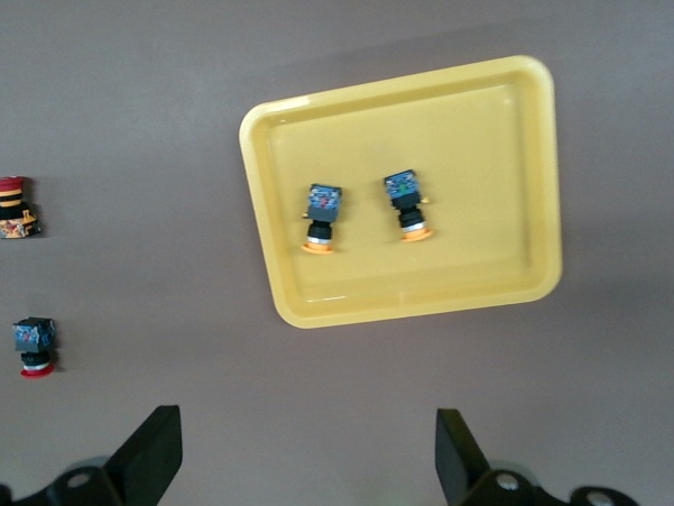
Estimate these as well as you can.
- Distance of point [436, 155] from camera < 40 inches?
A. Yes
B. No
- A
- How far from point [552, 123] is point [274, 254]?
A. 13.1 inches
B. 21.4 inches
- A
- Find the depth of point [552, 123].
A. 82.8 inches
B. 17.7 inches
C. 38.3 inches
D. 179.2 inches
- B
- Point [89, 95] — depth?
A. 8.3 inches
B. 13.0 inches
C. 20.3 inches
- C
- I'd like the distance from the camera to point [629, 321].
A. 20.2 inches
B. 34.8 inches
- A
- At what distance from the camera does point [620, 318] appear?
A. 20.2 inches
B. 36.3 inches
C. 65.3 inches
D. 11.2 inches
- A
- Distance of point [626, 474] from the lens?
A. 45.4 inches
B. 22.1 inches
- B
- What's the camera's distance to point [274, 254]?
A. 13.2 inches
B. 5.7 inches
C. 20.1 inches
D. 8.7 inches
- C
